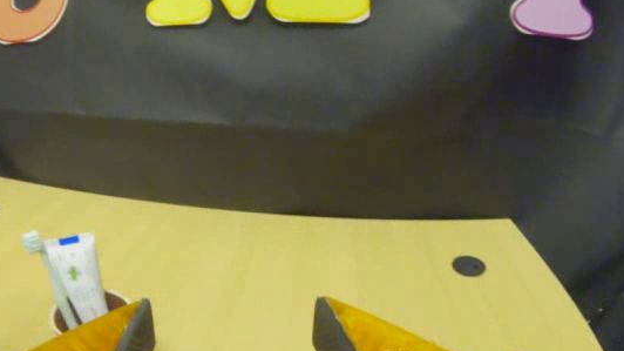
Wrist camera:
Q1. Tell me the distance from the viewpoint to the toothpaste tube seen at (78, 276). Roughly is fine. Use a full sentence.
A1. The camera is 275 mm from the toothpaste tube seen at (78, 276).

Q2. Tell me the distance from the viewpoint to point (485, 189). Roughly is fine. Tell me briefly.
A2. The camera is 617 mm from point (485, 189).

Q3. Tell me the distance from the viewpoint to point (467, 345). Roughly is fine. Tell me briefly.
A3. The camera is 365 mm from point (467, 345).

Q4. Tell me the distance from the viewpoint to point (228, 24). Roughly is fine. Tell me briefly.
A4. The camera is 531 mm from point (228, 24).

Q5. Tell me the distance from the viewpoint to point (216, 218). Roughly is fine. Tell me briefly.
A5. The camera is 597 mm from point (216, 218).

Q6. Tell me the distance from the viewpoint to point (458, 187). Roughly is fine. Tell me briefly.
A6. The camera is 619 mm from point (458, 187).

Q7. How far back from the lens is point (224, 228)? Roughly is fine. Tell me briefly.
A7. 572 mm.

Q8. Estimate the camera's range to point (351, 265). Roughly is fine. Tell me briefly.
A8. Its depth is about 507 mm.

